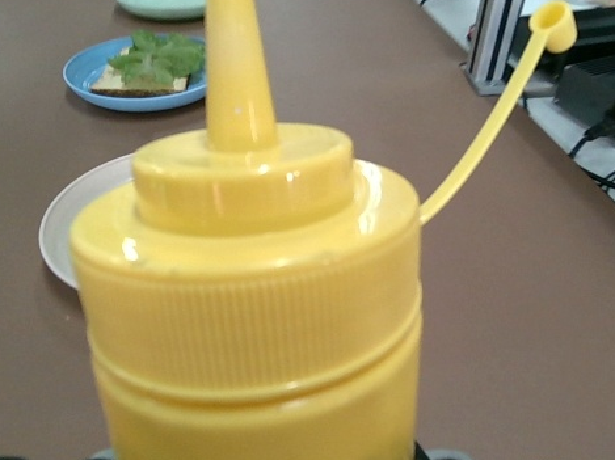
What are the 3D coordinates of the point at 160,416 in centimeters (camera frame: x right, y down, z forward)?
(-2.0, 2.6, 7.0)

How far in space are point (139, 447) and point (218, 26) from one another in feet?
0.207

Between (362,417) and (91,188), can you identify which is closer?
(362,417)

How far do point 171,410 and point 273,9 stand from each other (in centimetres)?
92.4

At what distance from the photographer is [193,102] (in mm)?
614

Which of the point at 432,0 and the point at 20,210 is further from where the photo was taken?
the point at 432,0

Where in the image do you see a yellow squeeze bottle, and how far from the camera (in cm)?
[256, 313], 6.4 cm

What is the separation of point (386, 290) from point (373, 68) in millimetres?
684

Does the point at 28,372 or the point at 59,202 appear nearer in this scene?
the point at 28,372

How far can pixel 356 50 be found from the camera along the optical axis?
2.492ft

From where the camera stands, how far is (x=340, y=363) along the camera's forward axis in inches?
2.77

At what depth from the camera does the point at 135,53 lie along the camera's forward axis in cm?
63.4

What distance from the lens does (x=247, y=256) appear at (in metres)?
0.064

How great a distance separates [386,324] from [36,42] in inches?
33.10

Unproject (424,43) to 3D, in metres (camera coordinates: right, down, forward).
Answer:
(0.184, -0.293, 0.792)

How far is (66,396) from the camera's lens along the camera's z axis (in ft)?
1.033

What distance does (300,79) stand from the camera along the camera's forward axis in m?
0.676

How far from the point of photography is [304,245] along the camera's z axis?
6.6 cm
